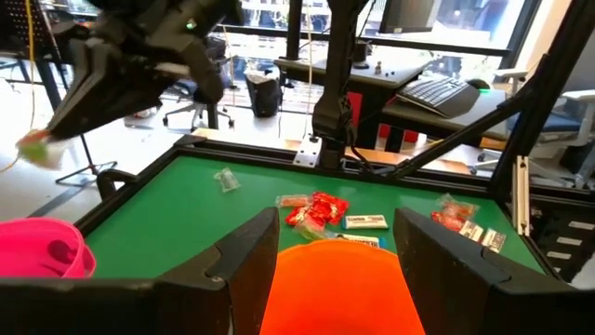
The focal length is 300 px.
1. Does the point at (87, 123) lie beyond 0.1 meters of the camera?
yes
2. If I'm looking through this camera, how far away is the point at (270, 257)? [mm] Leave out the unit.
92
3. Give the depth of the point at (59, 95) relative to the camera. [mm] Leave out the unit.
2350
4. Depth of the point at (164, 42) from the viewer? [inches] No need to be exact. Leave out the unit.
9
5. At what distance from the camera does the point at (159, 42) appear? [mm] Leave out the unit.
227
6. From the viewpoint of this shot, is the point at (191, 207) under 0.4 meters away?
no
